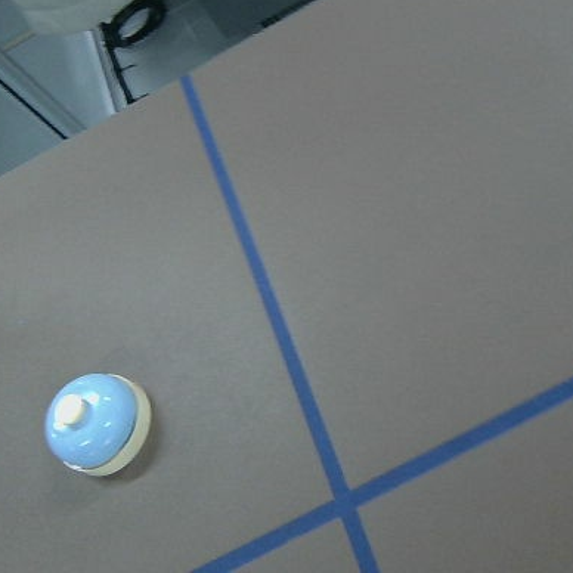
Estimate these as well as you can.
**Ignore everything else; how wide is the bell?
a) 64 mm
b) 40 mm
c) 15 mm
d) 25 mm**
a

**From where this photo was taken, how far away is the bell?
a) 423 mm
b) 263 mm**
a

